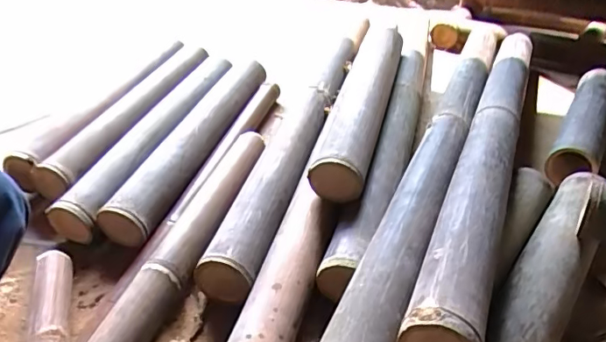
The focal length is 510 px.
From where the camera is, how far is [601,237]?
0.599 metres

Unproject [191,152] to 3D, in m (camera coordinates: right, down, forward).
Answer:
(-0.194, -0.033, 0.878)

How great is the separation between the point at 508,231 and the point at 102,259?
1.902 feet

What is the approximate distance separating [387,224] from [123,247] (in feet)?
1.331

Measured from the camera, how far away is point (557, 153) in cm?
79.3

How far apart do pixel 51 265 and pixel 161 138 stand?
318mm

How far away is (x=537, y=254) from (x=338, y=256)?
24.3 cm

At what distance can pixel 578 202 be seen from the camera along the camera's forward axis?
69.3cm

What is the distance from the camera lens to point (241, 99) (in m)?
1.025

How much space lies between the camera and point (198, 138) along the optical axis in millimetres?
915

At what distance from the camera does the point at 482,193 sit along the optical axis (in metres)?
0.592

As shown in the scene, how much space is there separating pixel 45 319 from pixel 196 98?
550mm

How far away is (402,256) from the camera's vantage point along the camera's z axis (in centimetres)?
55.6

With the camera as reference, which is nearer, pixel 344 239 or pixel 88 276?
pixel 344 239

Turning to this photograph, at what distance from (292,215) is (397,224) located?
0.584 ft

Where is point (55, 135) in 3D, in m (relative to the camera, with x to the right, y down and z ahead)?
(-0.443, -0.063, 0.906)

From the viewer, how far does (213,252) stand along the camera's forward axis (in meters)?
0.644

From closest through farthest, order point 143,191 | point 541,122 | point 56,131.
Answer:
point 143,191 < point 56,131 < point 541,122

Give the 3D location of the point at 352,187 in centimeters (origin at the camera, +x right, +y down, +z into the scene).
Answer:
(6.9, 2.3, 71.0)

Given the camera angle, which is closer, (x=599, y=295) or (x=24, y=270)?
(x=599, y=295)

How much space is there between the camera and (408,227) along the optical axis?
591mm

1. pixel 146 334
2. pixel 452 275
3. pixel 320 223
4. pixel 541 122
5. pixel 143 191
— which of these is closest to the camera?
pixel 452 275

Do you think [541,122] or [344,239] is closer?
[344,239]
